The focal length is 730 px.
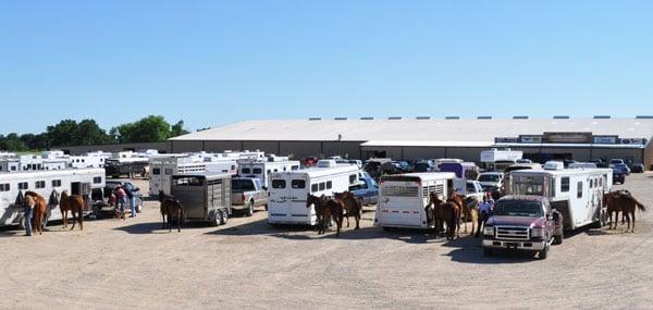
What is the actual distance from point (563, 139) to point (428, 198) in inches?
2157

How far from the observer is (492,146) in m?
75.2

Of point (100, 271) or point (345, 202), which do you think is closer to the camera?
point (100, 271)

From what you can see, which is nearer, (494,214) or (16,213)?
(494,214)

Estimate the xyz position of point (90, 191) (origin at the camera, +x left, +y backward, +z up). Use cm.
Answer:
(898, -2770, -141)

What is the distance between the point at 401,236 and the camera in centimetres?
2288

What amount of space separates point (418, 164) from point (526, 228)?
40.1m

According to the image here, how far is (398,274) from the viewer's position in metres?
16.6

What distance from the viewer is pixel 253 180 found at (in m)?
30.8

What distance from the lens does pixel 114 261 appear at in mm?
18500

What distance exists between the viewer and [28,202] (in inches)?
922

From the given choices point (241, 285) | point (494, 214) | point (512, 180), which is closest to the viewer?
point (241, 285)

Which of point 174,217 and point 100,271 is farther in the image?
point 174,217

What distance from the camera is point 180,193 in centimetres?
2577

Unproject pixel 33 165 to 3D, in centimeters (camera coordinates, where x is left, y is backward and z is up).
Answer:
(1792, -4441, -67)

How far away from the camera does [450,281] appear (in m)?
15.8

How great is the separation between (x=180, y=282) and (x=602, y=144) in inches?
2482

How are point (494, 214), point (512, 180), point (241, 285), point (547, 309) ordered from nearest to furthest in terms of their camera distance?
point (547, 309) < point (241, 285) < point (494, 214) < point (512, 180)

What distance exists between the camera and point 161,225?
2636 centimetres

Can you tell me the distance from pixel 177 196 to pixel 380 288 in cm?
1247

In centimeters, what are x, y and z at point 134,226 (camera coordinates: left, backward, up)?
(689, -2606, -258)

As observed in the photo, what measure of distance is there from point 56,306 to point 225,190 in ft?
44.1

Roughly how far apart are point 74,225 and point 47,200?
1.28m
